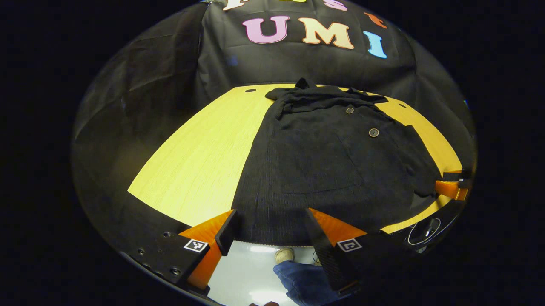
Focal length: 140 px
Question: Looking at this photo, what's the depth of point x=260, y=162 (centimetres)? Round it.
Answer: Approximately 20 centimetres.

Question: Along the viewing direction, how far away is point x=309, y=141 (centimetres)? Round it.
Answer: Approximately 22 centimetres.

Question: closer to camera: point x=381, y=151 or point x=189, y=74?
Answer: Point x=381, y=151.

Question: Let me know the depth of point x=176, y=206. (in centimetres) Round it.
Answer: Approximately 14 centimetres.

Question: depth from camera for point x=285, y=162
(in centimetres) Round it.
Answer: Approximately 19 centimetres.

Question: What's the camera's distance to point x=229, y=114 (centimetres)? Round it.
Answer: Approximately 35 centimetres.

